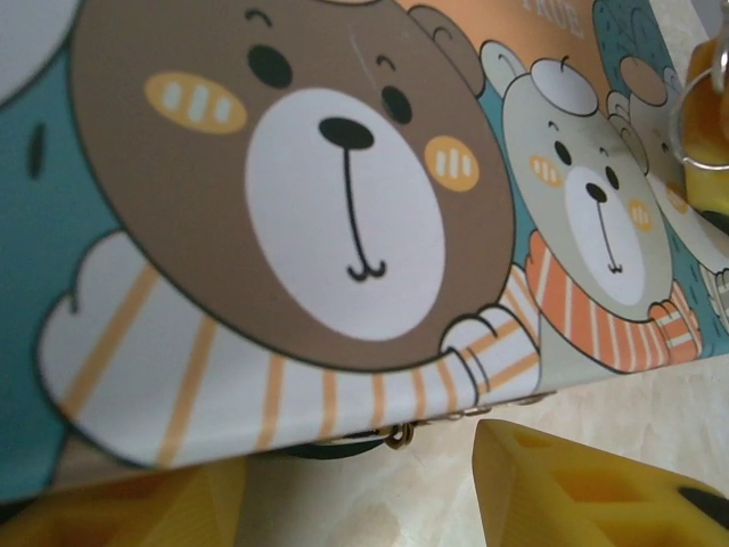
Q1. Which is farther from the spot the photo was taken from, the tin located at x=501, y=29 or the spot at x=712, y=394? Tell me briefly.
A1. The spot at x=712, y=394 is the more distant one.

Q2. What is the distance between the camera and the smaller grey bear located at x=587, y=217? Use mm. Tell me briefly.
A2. About 68 mm from the camera.

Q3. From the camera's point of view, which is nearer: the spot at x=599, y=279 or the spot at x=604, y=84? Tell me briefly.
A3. Going with the spot at x=599, y=279.

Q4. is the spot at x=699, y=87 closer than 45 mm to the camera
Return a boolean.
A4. false

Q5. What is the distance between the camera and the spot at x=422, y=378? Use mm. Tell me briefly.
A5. The depth is 42 mm.

